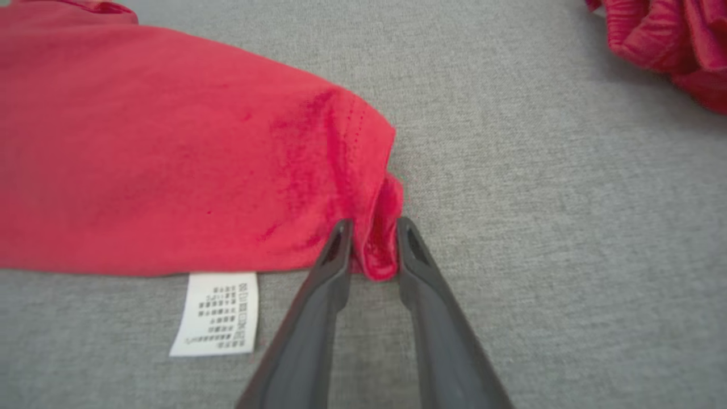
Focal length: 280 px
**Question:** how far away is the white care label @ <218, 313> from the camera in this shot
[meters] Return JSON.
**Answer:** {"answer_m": 0.095}

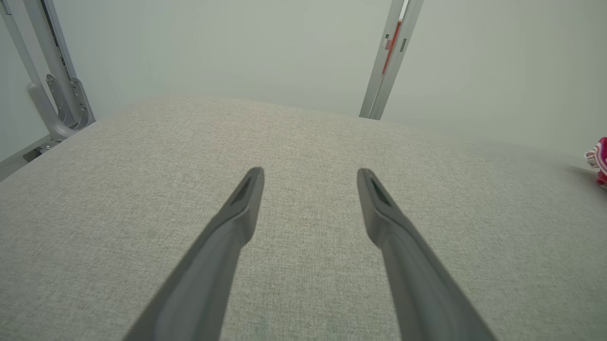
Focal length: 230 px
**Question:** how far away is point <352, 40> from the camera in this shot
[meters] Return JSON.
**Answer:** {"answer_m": 0.651}

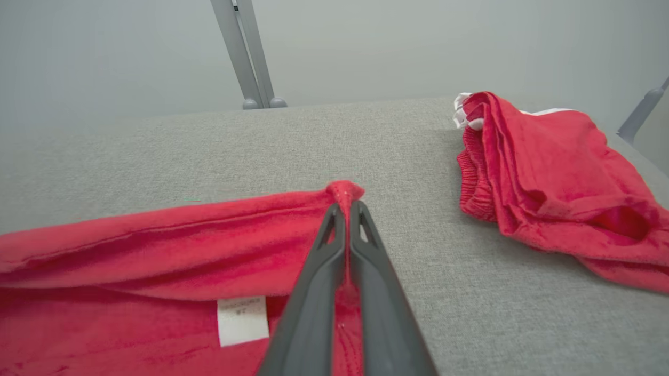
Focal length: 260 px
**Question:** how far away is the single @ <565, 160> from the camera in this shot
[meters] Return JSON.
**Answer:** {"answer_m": 0.186}

